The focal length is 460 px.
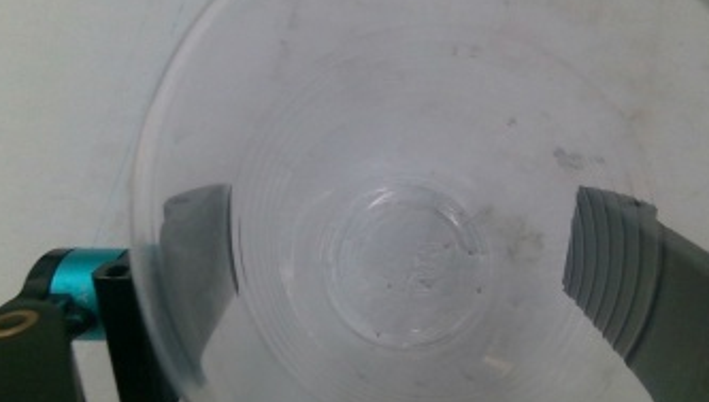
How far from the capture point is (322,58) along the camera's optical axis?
0.154 metres

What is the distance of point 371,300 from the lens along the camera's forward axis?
13.6 centimetres

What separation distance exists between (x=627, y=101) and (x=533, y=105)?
0.030m

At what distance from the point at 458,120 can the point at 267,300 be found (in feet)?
0.269

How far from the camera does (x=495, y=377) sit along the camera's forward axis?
13.0cm

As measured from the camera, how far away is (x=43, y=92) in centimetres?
15.4

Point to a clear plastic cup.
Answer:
(460, 209)

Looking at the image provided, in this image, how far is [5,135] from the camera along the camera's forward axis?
15.1 centimetres

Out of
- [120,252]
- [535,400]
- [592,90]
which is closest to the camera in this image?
[120,252]

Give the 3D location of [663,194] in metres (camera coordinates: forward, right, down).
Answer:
(0.141, 0.095, -0.002)

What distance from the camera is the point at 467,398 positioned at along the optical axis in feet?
0.424

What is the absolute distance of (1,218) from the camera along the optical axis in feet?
0.475

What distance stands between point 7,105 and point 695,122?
22.4 cm

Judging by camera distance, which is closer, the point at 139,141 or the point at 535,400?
the point at 535,400

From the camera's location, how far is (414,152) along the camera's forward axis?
0.146 meters

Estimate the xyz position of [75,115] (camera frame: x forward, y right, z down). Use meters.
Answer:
(0.152, -0.091, -0.028)

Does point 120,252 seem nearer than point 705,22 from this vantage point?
Yes

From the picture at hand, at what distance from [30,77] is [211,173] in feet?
0.237
